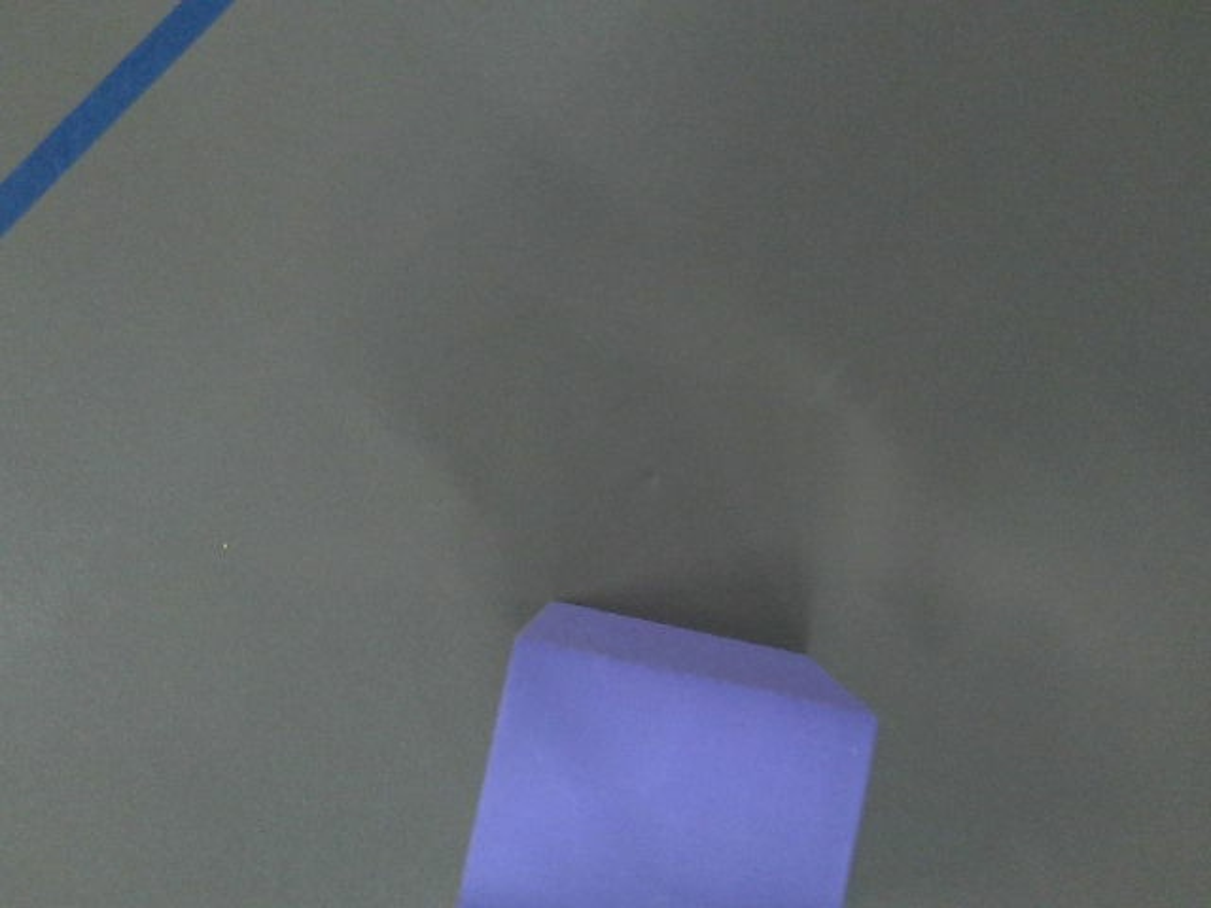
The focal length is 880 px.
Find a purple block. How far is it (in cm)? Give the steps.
Location: (674, 767)
Opposite edges: (493, 751), (858, 827)
Size in pixels = √((858 - 493)² + (827 - 751)²) = 373 px
True size ≈ 5.8 cm
Distance = focal length × true size / size in pixels = 880 × 5.8 / 373 = 13.7 cm
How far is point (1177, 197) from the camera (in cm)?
20.3
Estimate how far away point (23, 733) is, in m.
0.207
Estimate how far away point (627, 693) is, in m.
0.140
